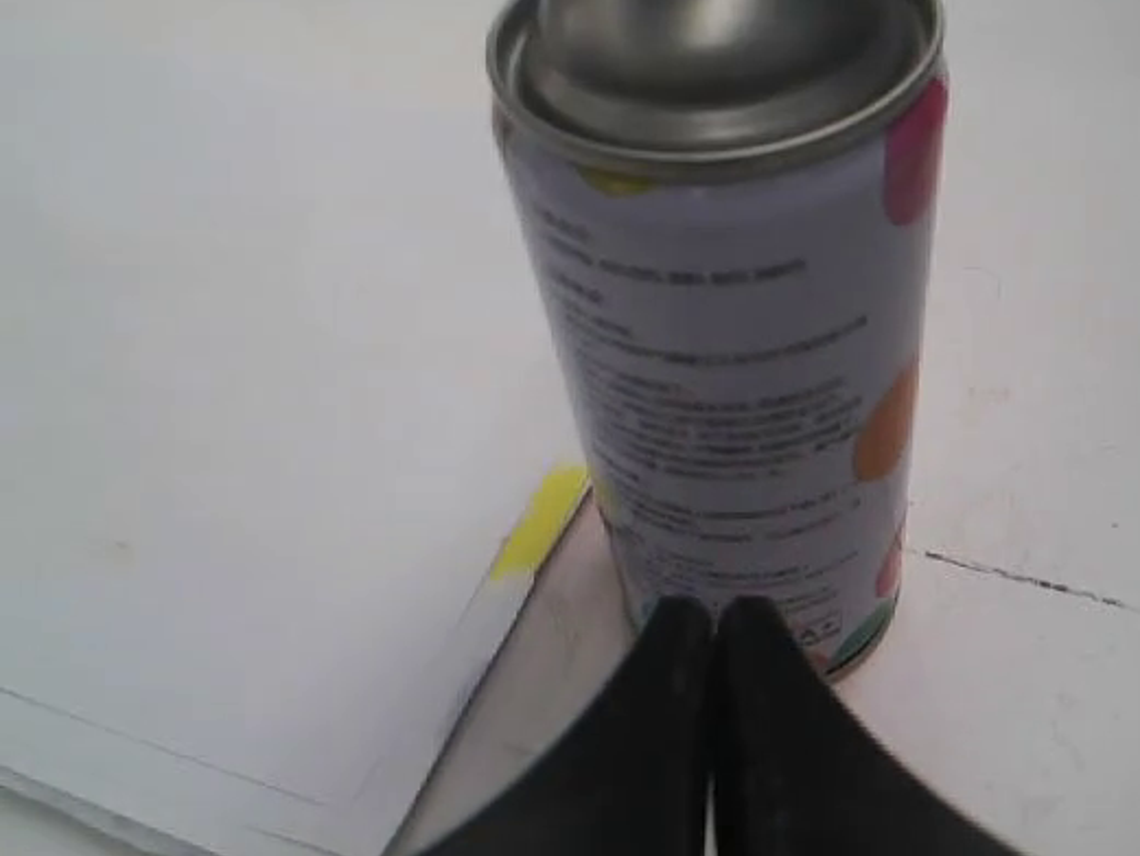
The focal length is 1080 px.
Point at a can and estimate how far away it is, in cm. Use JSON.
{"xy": [723, 114], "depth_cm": 12.2}
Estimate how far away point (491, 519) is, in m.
0.250
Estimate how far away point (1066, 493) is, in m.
0.245
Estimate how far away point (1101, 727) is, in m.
0.209
